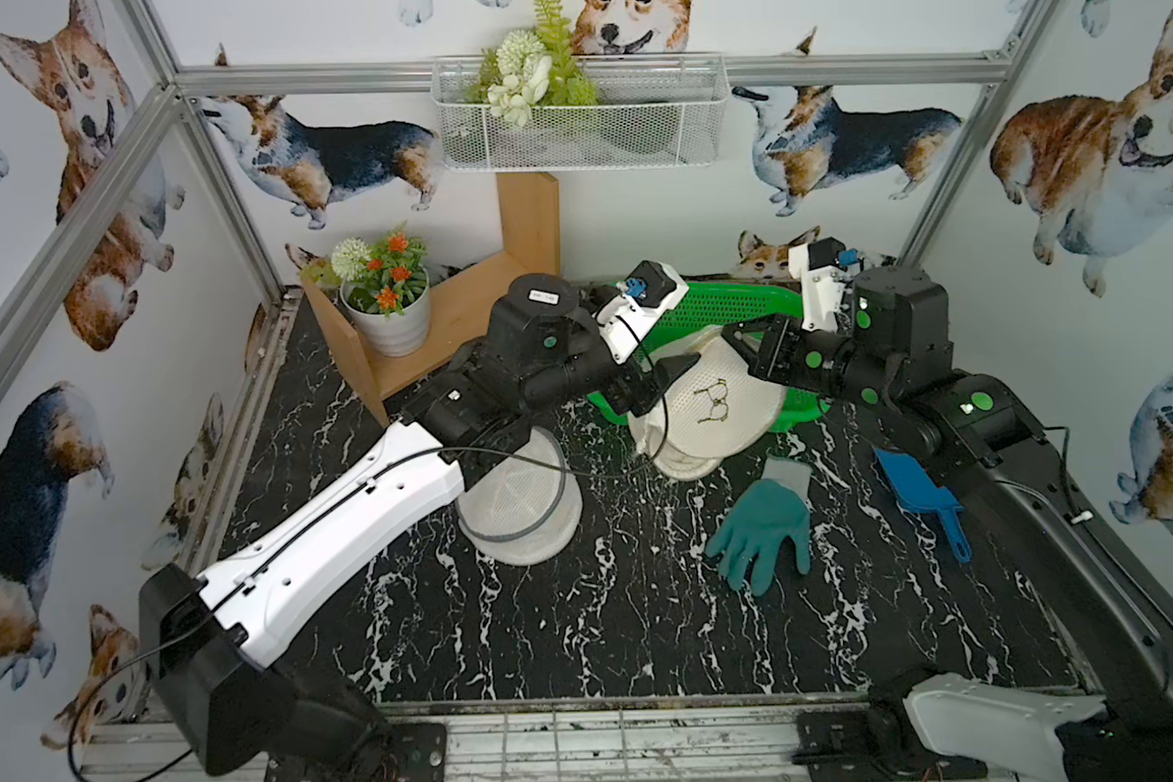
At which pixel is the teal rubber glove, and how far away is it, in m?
(772, 509), 0.952 m
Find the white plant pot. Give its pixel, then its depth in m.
(402, 333), 0.991 m
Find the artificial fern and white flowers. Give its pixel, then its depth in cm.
(526, 71), 80.3 cm
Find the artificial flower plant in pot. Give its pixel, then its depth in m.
(384, 284), 0.942 m
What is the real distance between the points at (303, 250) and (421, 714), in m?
0.80
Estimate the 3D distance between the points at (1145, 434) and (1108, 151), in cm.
34.7
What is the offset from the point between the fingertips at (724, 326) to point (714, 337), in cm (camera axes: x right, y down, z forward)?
-0.8, 1.1, 1.3
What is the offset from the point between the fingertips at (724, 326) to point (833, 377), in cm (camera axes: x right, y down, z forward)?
7.0, 4.8, -11.9
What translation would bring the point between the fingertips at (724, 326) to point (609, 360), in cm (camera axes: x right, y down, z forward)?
-13.4, 3.3, -12.0
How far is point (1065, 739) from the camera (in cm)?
47.1
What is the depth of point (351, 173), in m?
1.09
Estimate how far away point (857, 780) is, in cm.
73.3
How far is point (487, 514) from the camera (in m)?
0.86
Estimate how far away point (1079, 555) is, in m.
0.44
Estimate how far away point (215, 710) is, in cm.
39.0
